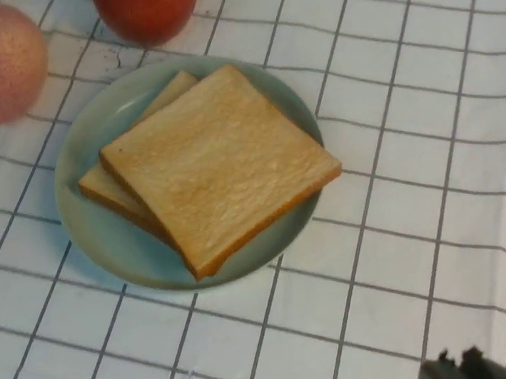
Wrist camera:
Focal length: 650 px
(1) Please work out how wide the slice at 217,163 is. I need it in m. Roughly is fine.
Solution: around 0.11 m
